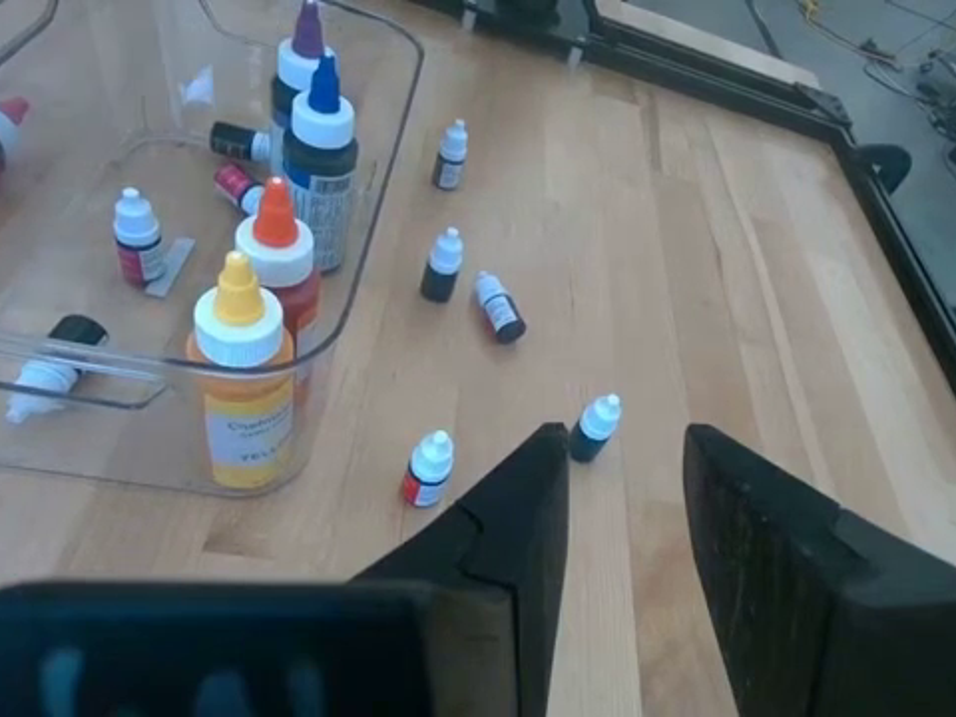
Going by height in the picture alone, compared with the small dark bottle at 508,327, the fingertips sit lower.
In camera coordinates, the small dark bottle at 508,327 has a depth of 363 millimetres.
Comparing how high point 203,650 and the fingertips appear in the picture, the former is lower.
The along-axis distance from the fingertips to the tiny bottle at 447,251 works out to 257 millimetres.
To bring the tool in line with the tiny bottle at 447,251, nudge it left.
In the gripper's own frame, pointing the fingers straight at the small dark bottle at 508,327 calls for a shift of 42 millimetres to the left and 57 millimetres down.
